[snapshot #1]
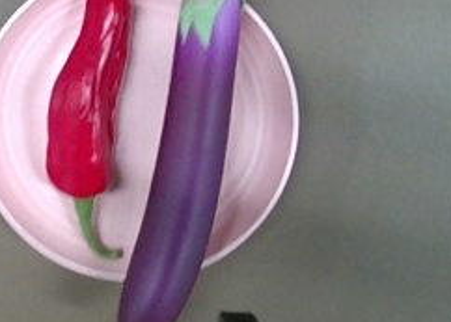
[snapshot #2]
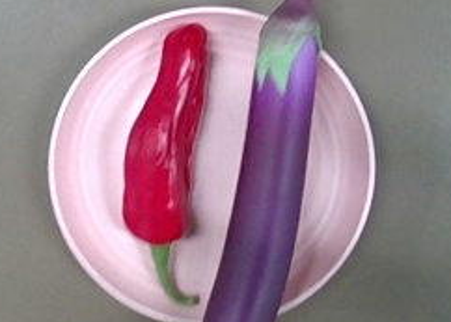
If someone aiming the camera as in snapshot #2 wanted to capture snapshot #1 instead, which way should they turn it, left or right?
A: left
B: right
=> B
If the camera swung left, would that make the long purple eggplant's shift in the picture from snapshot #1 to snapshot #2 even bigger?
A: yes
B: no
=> A
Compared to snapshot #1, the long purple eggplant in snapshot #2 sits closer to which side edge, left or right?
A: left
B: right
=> B
